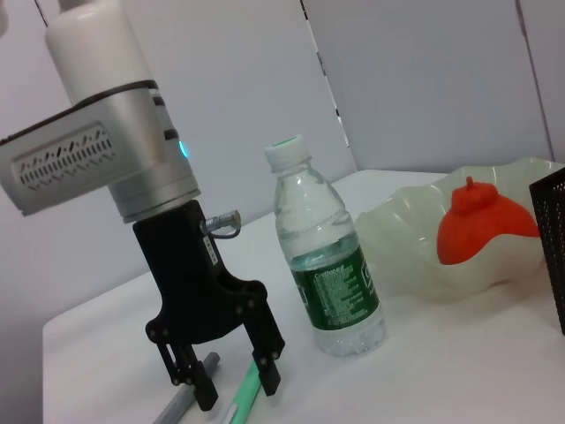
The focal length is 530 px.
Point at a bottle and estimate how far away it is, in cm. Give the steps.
Location: (319, 240)
Endpoints: (285, 140), (356, 353)
Apparent size = √((356 − 285)² + (353 − 140)²) = 225 px
True size ≈ 17.5 cm
Depth = focal length × true size ÷ apparent size = 530 × 17.5 ÷ 225 = 41.2 cm
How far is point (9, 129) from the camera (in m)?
0.76
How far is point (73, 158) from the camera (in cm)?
31.2
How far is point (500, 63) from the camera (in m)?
0.65
